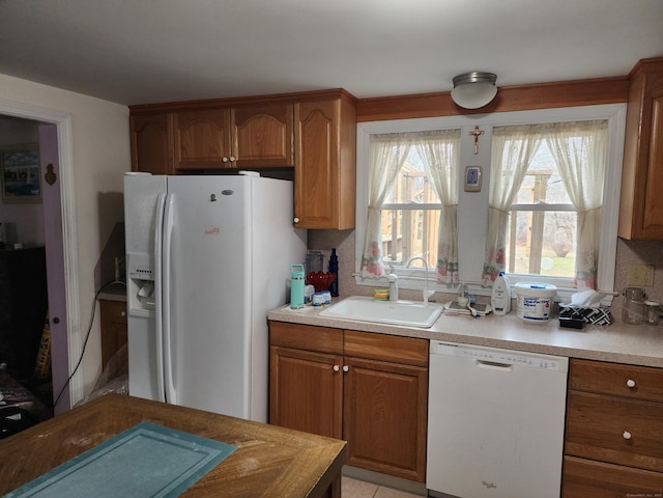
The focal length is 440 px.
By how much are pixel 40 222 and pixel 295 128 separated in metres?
2.57

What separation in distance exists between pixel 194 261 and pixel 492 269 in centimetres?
169

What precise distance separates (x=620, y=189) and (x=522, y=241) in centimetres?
54

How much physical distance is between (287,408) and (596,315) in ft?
5.62

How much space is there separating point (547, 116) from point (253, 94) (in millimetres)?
1664

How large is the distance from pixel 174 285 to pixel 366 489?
1.49 m

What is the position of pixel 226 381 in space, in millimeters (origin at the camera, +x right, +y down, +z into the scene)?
(-562, 706, 2355)

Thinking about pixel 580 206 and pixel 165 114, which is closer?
pixel 580 206

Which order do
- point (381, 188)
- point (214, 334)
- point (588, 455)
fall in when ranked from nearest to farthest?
point (588, 455), point (214, 334), point (381, 188)

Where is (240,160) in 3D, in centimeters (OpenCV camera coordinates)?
(-57, -55, 275)

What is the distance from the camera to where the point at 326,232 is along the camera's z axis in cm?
296

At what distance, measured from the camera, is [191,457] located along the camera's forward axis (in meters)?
1.12

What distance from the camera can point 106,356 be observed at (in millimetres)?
2920

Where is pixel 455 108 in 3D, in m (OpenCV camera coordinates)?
(0.72, -0.81, 2.56)

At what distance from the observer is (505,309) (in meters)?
2.44

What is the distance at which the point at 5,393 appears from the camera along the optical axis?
2.96 m

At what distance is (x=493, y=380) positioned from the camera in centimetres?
203

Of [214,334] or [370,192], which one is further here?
[370,192]

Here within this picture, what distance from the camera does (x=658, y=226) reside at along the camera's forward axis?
203cm

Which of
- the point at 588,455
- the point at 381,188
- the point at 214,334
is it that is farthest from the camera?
the point at 381,188

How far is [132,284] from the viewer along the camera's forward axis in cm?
253

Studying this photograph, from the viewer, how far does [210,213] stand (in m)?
2.29
